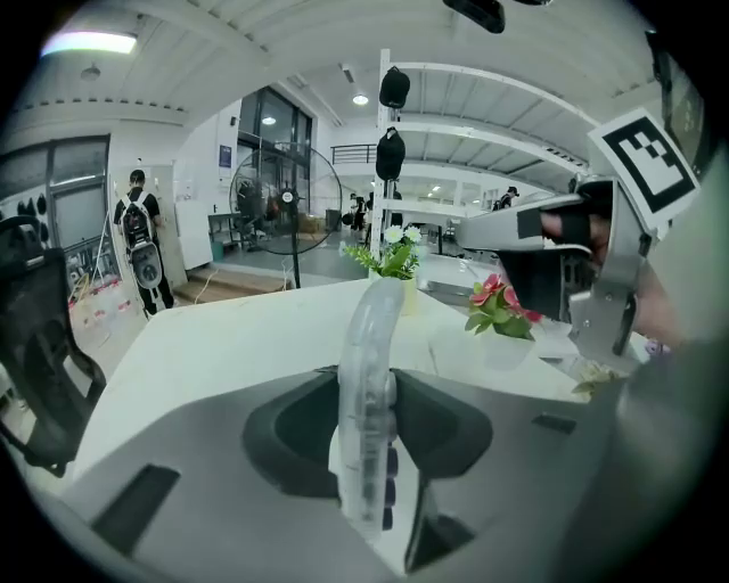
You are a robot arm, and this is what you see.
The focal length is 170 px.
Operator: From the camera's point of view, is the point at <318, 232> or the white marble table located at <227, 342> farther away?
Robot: point at <318, 232>
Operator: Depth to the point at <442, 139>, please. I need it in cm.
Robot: 71.1
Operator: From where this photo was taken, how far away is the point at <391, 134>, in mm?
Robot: 660
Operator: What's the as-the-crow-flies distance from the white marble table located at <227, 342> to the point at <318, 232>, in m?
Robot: 1.095
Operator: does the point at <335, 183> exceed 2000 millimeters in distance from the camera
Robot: No.
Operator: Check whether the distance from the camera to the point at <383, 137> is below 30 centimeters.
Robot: No.
